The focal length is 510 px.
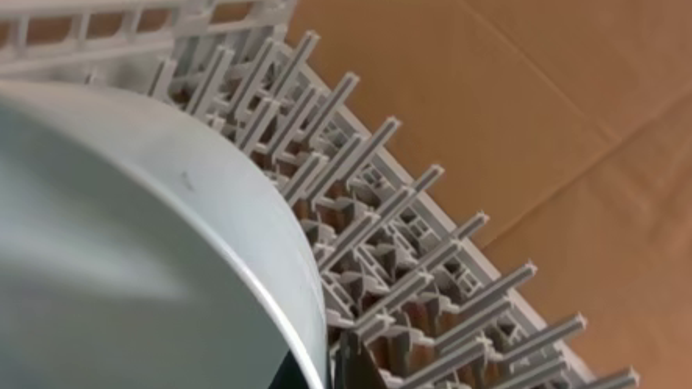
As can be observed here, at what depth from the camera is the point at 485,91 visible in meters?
0.485

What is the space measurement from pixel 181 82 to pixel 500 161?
302 mm

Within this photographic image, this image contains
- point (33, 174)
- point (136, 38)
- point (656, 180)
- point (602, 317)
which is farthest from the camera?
point (602, 317)

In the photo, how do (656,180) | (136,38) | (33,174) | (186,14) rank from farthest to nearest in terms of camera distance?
(656,180), (186,14), (136,38), (33,174)

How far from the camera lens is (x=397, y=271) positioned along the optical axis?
0.431m

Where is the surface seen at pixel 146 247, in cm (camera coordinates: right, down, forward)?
(-4.9, 1.3, 12.2)

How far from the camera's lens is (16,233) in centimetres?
12.1

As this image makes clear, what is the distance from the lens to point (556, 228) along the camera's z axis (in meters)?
0.489

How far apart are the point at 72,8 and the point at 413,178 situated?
0.329 metres

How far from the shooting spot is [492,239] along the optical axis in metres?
0.525

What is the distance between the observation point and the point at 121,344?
0.134 m

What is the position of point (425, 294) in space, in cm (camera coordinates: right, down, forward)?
(6.5, 8.2, 42.1)

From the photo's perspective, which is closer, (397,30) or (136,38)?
(136,38)

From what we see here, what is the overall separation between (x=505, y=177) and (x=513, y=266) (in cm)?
9.3

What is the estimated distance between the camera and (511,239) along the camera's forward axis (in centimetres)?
51.5

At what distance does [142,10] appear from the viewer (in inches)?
13.61

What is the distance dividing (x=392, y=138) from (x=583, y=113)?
0.606ft

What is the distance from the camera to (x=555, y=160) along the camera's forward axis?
470 millimetres

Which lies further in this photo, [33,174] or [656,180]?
[656,180]

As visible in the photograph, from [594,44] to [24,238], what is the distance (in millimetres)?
436

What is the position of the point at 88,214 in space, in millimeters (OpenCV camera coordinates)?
(-62, 5, 117)

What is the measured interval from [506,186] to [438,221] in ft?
0.255

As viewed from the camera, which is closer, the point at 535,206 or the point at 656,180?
the point at 656,180
